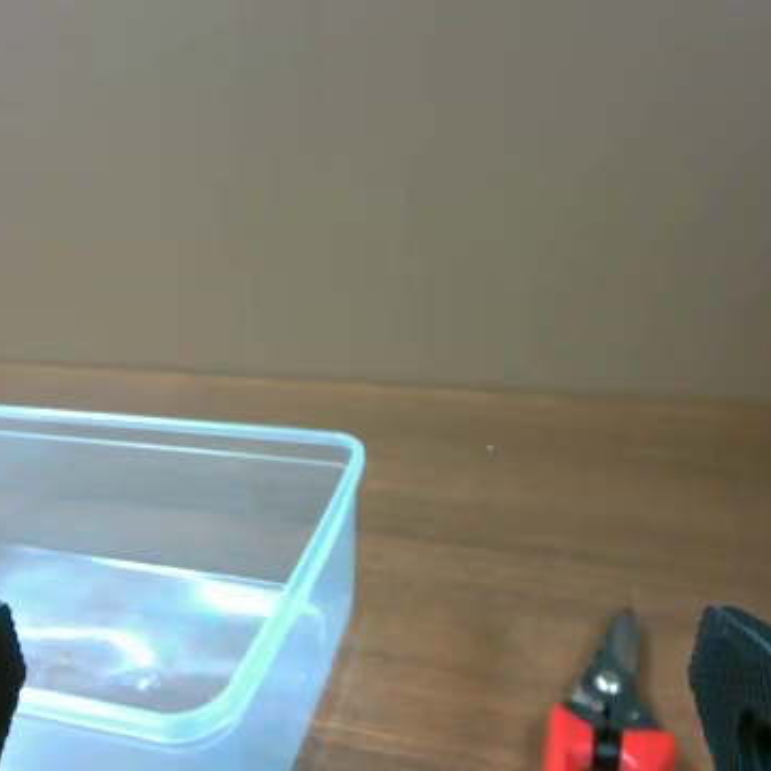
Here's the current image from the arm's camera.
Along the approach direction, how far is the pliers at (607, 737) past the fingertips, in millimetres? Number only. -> 127
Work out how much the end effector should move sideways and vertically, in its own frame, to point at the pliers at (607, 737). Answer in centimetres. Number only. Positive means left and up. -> -10.1, -18.0
